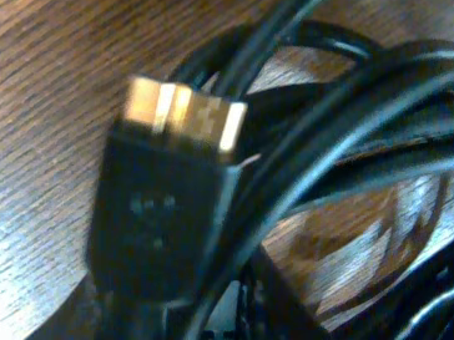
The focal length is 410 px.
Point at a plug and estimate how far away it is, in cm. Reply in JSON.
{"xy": [170, 173], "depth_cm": 6.1}
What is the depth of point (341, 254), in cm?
12.1
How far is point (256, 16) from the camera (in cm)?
9.2
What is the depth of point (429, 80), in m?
0.073
